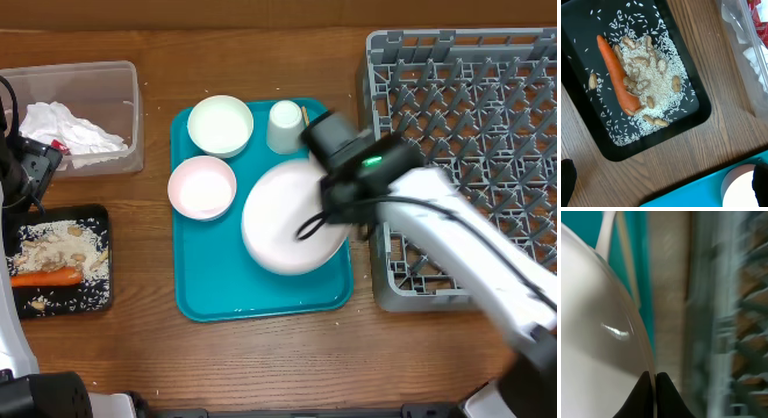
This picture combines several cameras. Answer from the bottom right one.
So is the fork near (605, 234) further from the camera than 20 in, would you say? no
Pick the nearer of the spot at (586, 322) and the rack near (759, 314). the spot at (586, 322)
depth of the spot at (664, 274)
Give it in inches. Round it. 9 in
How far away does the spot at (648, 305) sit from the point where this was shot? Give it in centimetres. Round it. 24 cm
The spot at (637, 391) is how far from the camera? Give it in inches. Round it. 3 in
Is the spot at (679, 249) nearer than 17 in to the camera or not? yes
